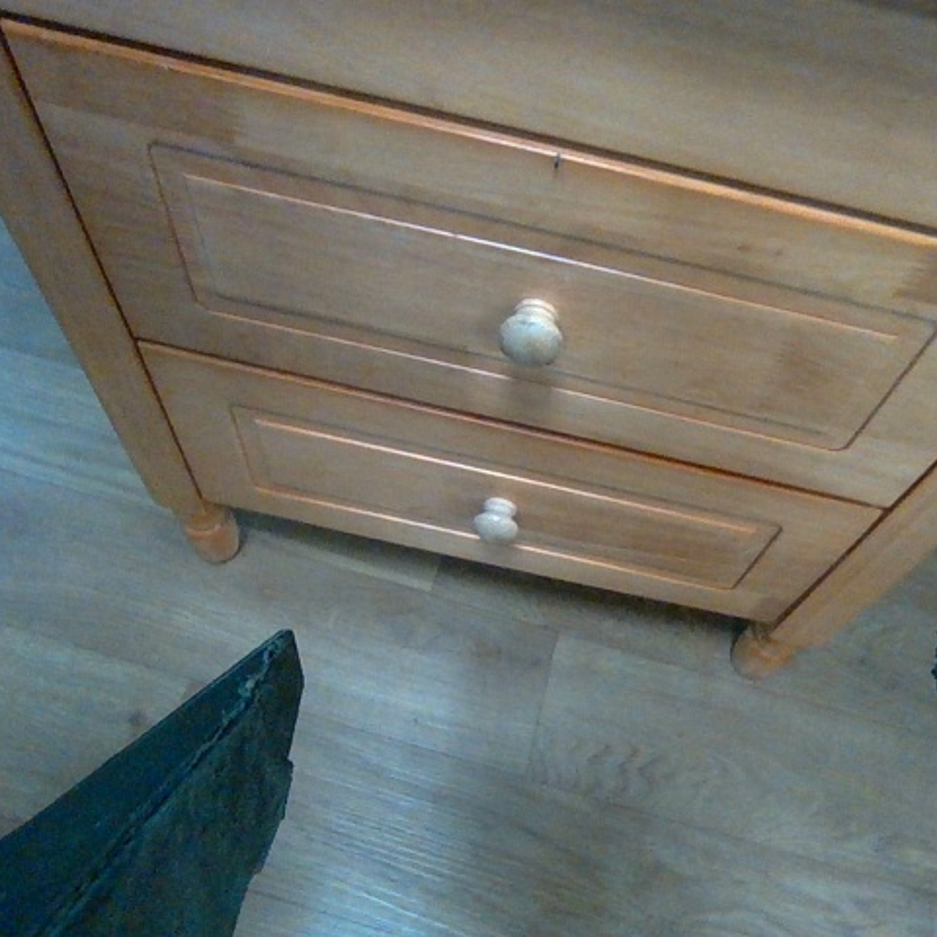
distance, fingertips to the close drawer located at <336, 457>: 0.346 meters
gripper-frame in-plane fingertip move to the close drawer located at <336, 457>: left 0.122 meters, down 0.132 meters
